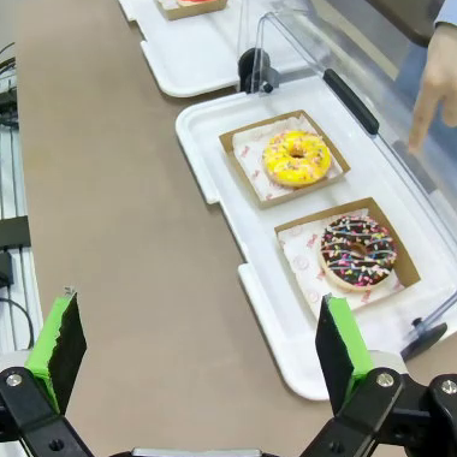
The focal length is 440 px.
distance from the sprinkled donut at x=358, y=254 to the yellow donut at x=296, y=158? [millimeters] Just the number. 179
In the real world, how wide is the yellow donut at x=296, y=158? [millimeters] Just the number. 92
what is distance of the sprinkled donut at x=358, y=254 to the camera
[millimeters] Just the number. 479
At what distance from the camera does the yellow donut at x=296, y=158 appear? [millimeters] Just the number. 604
